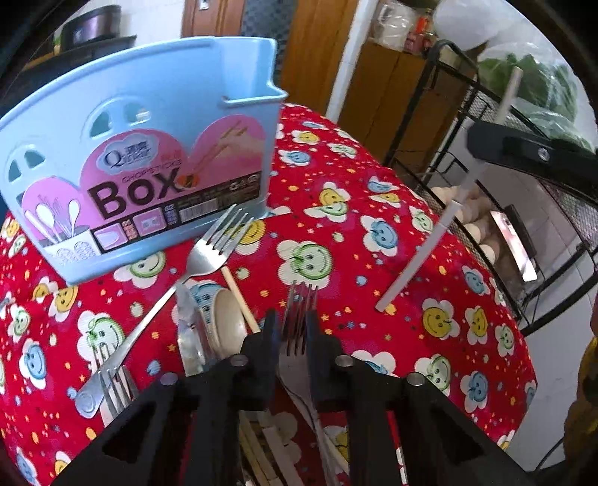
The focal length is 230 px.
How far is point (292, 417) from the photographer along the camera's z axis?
0.101m

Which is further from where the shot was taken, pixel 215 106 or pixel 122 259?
pixel 122 259

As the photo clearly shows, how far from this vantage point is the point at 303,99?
1.113m

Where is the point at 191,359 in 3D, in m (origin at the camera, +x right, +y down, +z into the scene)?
(-0.056, 0.056, 0.109)

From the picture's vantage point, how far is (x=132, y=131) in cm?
7.5

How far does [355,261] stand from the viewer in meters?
0.167

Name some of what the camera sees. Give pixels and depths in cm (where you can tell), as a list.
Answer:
- red smiley tablecloth (355, 232): 17.8 cm
- light blue utensil box (142, 157): 8.7 cm
- steel fork (299, 344)
- cream spoon (228, 322): 12.3 cm

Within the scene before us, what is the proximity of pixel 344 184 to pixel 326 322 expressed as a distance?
0.157 metres

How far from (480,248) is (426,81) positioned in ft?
0.963

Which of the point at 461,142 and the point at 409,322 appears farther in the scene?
the point at 461,142

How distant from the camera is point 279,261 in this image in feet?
0.505

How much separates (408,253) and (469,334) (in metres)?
0.092

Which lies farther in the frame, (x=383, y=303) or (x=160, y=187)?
(x=383, y=303)

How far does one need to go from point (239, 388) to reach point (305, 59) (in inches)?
54.46

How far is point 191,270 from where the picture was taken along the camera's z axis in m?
0.137

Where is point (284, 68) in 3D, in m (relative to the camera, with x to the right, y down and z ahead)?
(-0.055, -1.003, 0.931)

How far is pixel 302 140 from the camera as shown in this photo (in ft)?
0.941

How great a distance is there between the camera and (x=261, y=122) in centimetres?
11.8
